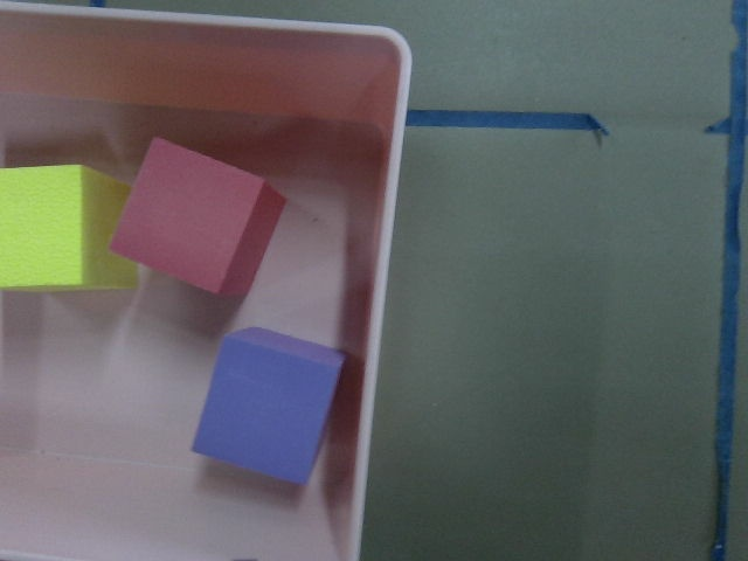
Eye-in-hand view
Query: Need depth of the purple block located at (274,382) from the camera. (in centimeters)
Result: Approximately 27.2 cm.
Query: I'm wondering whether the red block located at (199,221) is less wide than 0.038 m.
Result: no
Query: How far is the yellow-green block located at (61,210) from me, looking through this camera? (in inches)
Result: About 10.7 in from the camera.
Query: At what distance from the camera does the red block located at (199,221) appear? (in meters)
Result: Close to 0.273 m.
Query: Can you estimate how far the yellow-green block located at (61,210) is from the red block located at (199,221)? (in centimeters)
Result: 7.0 cm
